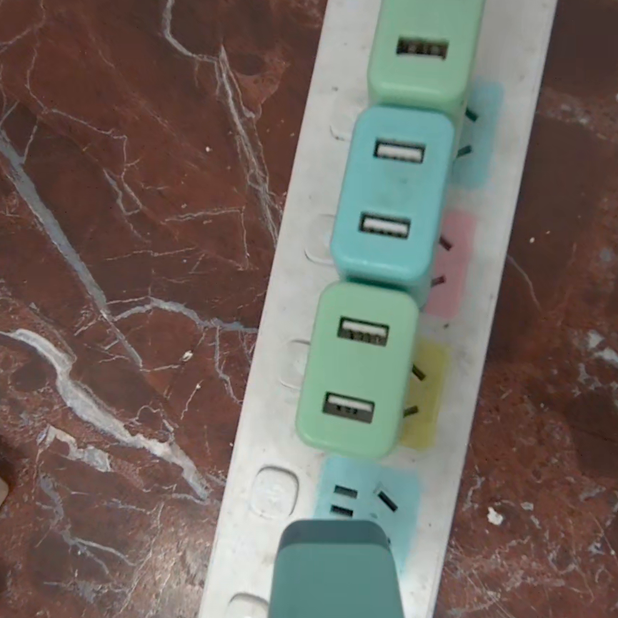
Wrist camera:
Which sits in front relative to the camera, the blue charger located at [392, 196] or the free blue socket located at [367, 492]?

the blue charger

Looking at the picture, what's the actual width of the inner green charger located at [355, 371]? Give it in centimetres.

around 2.6 cm

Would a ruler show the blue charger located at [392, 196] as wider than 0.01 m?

yes

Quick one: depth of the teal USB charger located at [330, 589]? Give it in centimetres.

around 9.4 cm

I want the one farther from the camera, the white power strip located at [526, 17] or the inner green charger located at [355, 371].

the white power strip

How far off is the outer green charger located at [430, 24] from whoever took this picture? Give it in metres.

around 0.121 m

